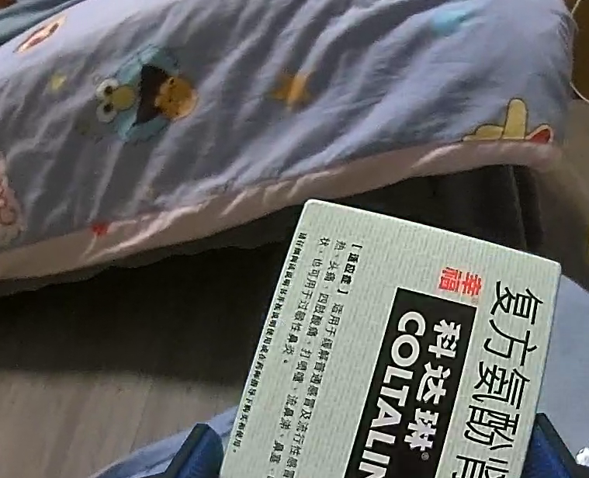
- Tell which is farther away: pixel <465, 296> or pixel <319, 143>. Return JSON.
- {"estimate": "pixel <319, 143>"}
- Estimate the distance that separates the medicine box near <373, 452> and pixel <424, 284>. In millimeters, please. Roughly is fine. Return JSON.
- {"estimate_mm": 41}
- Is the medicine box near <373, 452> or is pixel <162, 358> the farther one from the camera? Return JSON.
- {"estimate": "pixel <162, 358>"}
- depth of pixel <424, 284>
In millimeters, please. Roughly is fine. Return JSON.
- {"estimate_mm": 109}
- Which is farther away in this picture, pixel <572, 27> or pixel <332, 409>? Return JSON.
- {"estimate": "pixel <572, 27>"}
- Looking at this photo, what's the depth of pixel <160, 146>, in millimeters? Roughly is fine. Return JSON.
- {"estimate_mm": 574}
